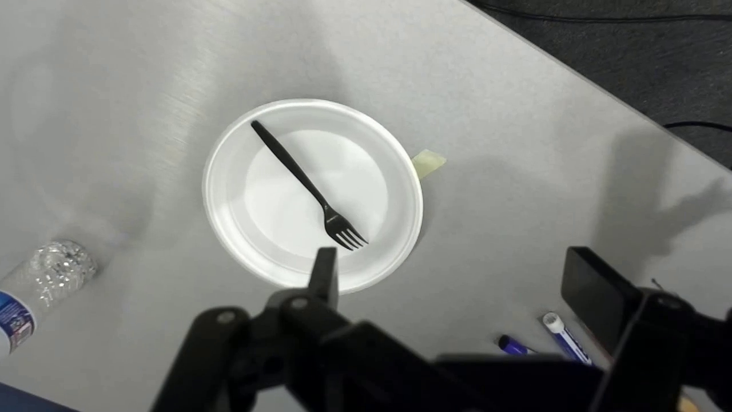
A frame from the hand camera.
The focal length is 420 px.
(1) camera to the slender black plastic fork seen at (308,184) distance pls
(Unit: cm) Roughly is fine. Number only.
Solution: 42
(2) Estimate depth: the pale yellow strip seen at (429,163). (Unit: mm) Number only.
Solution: 423
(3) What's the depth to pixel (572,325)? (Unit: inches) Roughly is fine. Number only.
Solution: 20
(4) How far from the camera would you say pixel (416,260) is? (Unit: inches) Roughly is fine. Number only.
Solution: 19
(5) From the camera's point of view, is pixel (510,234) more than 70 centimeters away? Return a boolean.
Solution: false
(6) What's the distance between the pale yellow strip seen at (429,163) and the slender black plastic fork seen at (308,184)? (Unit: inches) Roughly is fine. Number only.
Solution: 5
